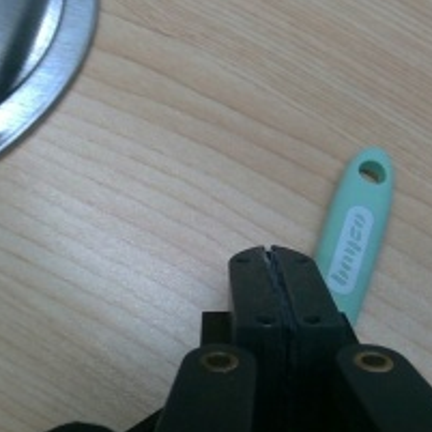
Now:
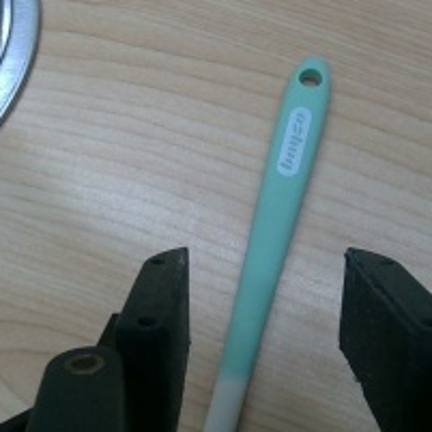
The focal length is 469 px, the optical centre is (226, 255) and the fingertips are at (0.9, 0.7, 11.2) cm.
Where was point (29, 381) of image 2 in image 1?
out of view
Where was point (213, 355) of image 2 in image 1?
out of view
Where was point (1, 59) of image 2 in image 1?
[33, 69]
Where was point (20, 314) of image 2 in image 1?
out of view
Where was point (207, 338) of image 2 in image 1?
out of view
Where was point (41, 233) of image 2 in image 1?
[31, 309]
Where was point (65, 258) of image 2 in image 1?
[54, 353]
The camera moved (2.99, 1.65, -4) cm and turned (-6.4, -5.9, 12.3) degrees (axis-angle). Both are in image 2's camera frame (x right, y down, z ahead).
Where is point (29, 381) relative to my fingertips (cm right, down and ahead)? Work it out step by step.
In image 1: out of view, so can't triangulate
Depth by eye ≈ 14.9 cm
Right of the camera = (x - centre x) * depth / focal length = (29 - 226) * 14.9 / 469 = -6.3 cm
Down from the camera = (y - centre y) * depth / focal length = (381 - 255) * 14.9 / 469 = 4.0 cm
Offset = (right, down, depth) - fingertips = (-6.3, 4.0, 14.9) - (0.9, 0.7, 11.2) = (-7.2, 3.3, 3.7) cm
Between the fingers? no
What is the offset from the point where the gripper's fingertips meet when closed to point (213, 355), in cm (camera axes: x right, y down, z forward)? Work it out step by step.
In image 1: out of view, so can't triangulate
Depth by eye ≈ 14.6 cm
Right of the camera = (x - centre x) * depth / focal length = (213 - 226) * 14.6 / 469 = -0.4 cm
Down from the camera = (y - centre y) * depth / focal length = (355 - 255) * 14.6 / 469 = 3.1 cm
Offset = (right, down, depth) - fingertips = (-0.4, 3.1, 14.6) - (0.9, 0.7, 11.2) = (-1.3, 2.4, 3.4) cm
Between the fingers? no
